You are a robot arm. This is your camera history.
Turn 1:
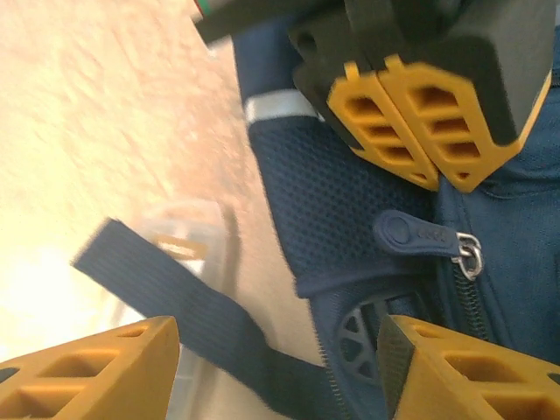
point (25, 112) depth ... 18.3 cm
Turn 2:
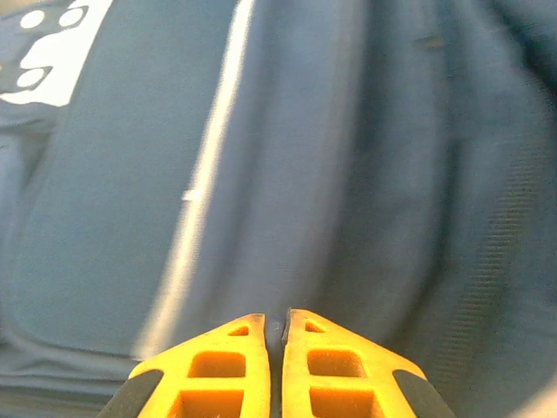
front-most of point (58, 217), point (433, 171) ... point (433, 171)
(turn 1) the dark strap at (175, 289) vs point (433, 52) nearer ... point (433, 52)
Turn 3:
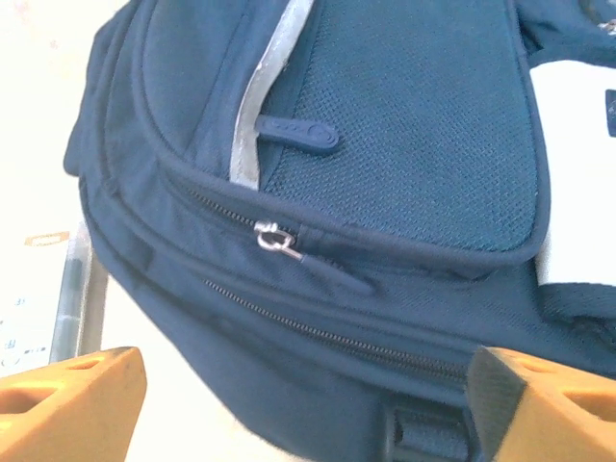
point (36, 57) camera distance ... 33.1 cm
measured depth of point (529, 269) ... 14.3 cm
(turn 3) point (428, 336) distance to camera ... 13.1 cm
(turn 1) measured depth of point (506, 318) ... 10.8 cm
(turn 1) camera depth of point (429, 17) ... 6.3 cm
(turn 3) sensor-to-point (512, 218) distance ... 14.1 cm
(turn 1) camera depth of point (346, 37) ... 7.7 cm
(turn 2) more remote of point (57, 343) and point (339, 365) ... point (57, 343)
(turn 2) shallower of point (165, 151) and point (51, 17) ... point (165, 151)
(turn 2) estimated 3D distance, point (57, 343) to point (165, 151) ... 9.9 cm
